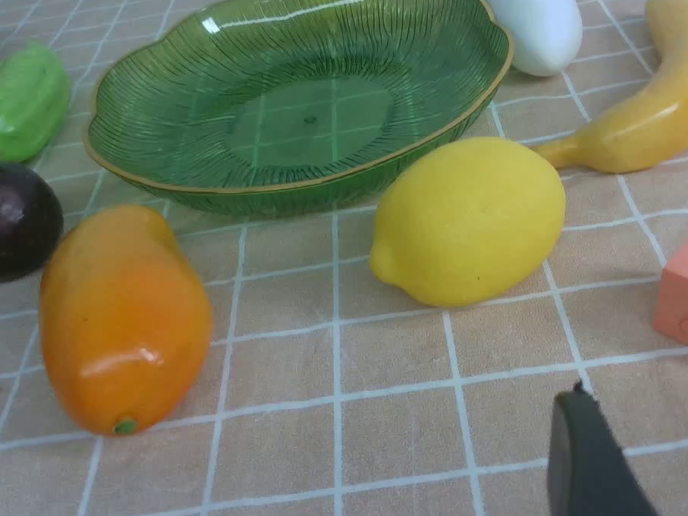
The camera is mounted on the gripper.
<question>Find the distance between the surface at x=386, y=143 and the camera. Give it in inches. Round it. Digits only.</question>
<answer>16</answer>
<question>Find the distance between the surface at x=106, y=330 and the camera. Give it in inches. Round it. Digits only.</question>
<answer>10</answer>
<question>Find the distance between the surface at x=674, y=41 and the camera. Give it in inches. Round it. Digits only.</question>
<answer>14</answer>
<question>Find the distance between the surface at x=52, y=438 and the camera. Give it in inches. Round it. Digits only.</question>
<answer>11</answer>
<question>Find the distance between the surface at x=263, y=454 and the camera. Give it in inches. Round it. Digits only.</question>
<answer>10</answer>
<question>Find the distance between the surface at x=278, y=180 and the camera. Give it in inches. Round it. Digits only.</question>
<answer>15</answer>
